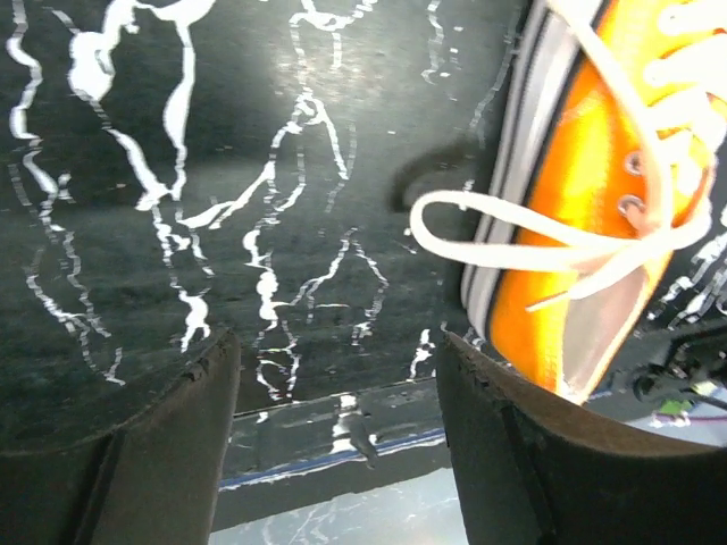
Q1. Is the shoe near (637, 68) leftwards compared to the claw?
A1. no

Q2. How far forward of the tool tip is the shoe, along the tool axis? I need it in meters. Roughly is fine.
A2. ~0.09 m

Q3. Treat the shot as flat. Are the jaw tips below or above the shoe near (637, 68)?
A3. below

